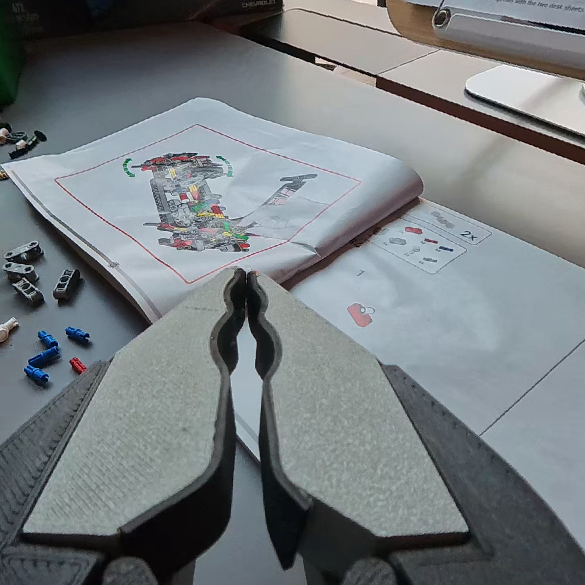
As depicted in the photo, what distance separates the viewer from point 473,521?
2.65 inches

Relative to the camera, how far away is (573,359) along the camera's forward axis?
0.217m

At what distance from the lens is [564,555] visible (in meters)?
0.064

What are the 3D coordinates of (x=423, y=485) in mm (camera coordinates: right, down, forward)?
(20, 30, 72)

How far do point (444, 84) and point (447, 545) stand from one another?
18.04 inches

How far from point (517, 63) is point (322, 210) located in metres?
0.161

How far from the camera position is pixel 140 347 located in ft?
0.319

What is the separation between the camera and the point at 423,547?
0.064m

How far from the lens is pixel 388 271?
0.863 ft

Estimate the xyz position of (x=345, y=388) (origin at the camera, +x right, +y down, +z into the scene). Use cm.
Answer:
(1.0, 1.9, 9.1)

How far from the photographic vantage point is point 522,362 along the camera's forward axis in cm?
21.6

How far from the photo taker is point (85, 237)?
27.3cm

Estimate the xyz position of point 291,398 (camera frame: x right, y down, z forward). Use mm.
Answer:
(-1, 20, 88)

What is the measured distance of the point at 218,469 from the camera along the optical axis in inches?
2.82

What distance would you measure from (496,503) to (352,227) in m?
0.220
